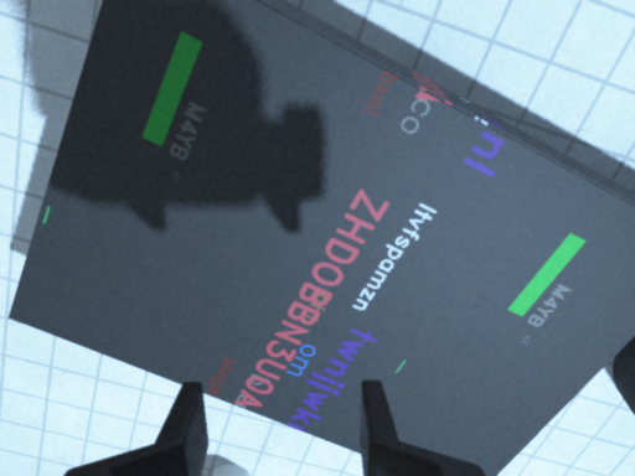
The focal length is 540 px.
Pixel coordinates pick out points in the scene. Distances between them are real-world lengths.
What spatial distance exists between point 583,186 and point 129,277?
0.585 feet

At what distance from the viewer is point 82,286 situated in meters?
0.22

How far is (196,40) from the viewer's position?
17.7 centimetres

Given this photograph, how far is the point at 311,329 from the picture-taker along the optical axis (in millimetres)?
230

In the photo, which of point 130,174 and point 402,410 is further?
point 402,410

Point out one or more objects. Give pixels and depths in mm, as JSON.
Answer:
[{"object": "book", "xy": [323, 233], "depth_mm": 209}]

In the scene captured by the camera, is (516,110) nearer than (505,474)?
Yes

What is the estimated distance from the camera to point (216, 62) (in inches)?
7.10

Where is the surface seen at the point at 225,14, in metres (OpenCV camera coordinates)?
(-0.030, -0.072, 0.173)

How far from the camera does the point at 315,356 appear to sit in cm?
23.6

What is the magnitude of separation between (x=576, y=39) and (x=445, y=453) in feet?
0.63

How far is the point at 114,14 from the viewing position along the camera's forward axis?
0.571 feet

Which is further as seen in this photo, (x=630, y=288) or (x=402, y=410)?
(x=402, y=410)

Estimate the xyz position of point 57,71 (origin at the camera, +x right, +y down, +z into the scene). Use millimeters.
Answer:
(-105, -67, 218)

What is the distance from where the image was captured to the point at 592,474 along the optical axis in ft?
1.04

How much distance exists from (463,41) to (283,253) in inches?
4.24

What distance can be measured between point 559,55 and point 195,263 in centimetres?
16.5

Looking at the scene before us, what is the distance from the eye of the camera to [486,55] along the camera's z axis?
211 millimetres
